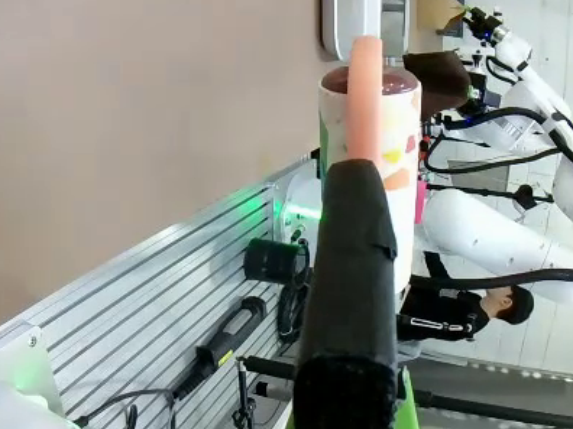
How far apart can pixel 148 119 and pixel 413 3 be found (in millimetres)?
1917

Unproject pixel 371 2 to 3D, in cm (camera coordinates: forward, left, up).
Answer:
(97.7, -16.2, 42.7)

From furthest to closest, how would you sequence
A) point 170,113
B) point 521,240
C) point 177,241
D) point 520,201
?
point 520,201 > point 521,240 > point 177,241 > point 170,113

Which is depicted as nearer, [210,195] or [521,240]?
[210,195]

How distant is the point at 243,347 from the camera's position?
0.966 metres

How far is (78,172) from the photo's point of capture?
1.161 feet

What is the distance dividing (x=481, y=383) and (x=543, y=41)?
9.646 feet

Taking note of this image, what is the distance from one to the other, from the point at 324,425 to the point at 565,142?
3.710 ft

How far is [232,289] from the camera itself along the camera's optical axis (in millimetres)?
917

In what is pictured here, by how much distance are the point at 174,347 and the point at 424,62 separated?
25.36 inches

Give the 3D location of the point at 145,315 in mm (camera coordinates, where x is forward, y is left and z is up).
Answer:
(679, 192, -133)

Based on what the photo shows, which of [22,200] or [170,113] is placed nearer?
[22,200]

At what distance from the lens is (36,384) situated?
0.491 m

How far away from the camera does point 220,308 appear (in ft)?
2.874

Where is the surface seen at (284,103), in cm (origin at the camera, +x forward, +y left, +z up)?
(67.5, 0.4, 14.7)

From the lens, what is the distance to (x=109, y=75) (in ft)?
1.203

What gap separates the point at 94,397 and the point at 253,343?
455 mm

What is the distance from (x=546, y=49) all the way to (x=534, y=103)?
2.874 m

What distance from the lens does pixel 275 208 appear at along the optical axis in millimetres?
1043

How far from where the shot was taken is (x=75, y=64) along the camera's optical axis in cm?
33.3

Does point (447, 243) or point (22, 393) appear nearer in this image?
point (22, 393)

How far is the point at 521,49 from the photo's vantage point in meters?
2.024

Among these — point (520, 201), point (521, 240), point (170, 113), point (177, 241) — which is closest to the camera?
point (170, 113)
